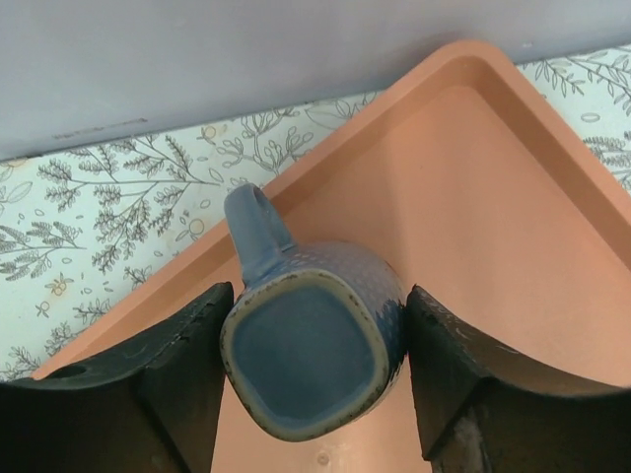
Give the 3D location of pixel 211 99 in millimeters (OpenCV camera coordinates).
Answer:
(-56, -74, 228)

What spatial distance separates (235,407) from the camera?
8.14 inches

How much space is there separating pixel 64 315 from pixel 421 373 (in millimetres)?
223

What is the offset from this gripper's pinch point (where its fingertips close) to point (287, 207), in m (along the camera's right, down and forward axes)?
(-0.014, -0.034, 0.055)

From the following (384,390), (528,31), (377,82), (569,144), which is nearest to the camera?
(384,390)

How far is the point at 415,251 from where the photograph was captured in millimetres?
196

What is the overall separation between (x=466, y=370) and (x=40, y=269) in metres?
0.265

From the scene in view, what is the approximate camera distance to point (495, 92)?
0.607ft

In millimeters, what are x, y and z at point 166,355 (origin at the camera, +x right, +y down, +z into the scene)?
(-30, 24, 85)

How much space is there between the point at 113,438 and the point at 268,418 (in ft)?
0.163

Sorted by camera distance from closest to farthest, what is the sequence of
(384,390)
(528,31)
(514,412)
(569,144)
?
1. (514,412)
2. (384,390)
3. (569,144)
4. (528,31)

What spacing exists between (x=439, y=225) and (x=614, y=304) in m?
0.081

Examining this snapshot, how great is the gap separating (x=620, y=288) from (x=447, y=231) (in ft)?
0.248

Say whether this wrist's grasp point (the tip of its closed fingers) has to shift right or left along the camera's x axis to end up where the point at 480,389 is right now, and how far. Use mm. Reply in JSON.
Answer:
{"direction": "right", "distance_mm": 28}

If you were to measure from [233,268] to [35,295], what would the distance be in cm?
13.6

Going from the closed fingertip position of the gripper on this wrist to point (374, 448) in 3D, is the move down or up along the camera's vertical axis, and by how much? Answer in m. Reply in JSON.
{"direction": "down", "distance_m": 0.077}

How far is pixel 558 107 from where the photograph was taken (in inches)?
8.08

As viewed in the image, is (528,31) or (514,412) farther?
(528,31)

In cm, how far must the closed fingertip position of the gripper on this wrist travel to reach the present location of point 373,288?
3.3

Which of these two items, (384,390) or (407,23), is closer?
(384,390)

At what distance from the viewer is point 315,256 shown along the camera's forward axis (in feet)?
0.402

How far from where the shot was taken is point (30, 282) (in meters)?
0.259

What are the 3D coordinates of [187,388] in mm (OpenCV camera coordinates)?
(-29, 35, 96)

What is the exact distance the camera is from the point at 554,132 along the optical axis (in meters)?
0.171

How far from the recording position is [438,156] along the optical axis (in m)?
0.198

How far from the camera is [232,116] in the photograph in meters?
0.246

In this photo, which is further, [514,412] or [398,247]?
[398,247]
